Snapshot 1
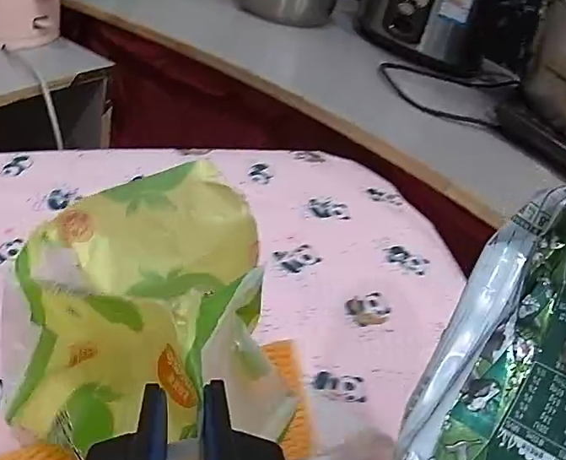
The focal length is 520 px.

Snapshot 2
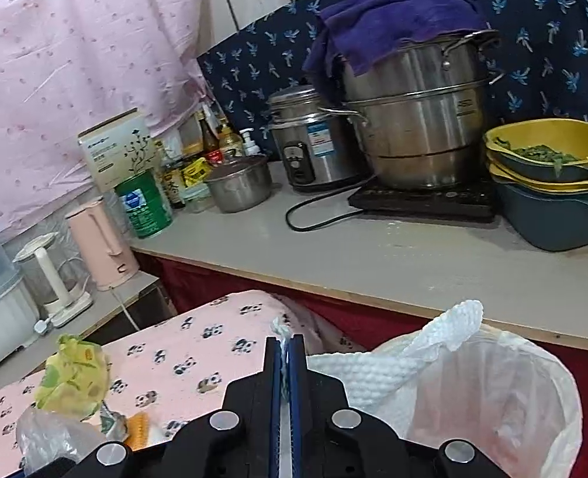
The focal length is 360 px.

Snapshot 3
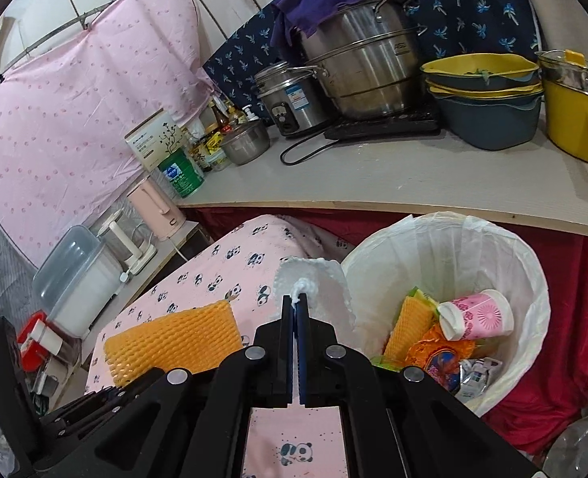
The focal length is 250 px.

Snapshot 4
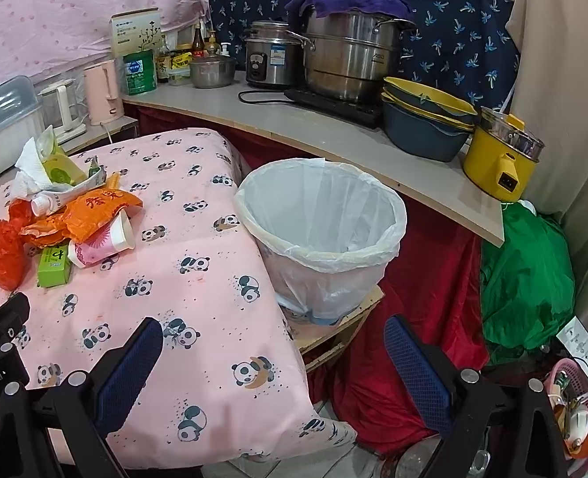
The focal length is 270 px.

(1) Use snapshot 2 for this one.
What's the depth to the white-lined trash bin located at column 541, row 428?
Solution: approx. 27.6 centimetres
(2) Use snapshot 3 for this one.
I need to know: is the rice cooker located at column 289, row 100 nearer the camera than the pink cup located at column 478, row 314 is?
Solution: no
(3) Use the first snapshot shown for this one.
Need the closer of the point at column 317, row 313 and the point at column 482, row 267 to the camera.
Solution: the point at column 482, row 267
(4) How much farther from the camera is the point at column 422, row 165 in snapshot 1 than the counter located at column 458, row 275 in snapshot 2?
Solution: 8.5 centimetres
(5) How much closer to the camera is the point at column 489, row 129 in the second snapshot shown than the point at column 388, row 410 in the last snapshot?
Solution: 10.9 centimetres
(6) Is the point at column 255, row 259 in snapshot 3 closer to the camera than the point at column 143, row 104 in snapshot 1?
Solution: yes
